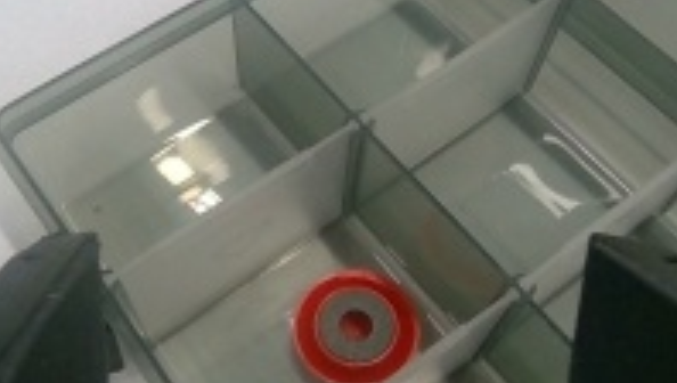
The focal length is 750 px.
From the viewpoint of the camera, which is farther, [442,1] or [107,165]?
[442,1]

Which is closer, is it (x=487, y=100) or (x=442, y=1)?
(x=487, y=100)

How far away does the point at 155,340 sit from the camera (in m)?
0.17

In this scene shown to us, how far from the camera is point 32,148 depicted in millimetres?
164

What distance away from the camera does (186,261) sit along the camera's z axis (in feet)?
0.50

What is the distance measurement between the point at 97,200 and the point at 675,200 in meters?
0.14

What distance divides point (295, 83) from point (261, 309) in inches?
2.15

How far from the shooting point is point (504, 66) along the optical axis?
190 millimetres

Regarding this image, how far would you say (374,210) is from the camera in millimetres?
179

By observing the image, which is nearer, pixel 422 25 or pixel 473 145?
pixel 473 145

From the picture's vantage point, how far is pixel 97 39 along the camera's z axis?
0.724 ft

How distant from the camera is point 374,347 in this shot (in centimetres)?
17.4

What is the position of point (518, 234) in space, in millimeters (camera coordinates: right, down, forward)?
(45, 11, 194)

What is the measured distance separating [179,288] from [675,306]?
10.5 centimetres

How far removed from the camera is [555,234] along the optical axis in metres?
0.20

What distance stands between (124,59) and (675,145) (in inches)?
5.74

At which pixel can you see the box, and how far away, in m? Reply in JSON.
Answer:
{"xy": [114, 100], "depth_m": 0.173}

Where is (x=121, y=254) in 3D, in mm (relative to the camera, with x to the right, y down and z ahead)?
(-56, 16, 185)
